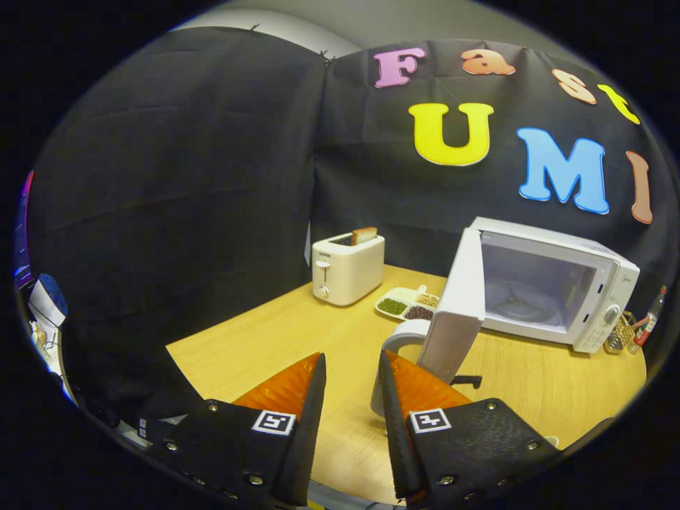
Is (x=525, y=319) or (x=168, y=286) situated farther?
(x=168, y=286)

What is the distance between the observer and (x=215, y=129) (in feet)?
1.95

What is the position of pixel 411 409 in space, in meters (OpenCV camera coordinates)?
(0.029, 0.075, 0.073)

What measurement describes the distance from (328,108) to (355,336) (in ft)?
3.58

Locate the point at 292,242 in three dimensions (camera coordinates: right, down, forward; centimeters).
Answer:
(-20.3, -6.2, 98.2)

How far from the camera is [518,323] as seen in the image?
35.2 centimetres

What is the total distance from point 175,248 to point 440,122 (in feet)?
3.40

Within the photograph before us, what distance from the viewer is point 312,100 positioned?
840 millimetres

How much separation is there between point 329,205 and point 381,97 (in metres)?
0.61

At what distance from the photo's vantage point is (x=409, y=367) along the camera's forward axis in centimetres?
11.3

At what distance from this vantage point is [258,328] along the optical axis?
46.3 cm

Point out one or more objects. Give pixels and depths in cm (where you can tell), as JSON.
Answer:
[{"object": "jar", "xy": [635, 329]}, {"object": "microwave door", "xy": [461, 304]}, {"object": "white toaster", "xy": [348, 269], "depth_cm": 52.1}, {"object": "white mug-like cup", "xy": [399, 341]}]

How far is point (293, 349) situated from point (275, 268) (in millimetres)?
584

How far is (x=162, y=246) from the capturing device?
0.58 m

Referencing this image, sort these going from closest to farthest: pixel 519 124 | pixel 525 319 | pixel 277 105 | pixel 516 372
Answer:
pixel 516 372 < pixel 525 319 < pixel 519 124 < pixel 277 105

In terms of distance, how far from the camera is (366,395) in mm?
287

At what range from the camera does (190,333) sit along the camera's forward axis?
0.68 metres

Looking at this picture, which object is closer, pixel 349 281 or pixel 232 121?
pixel 349 281
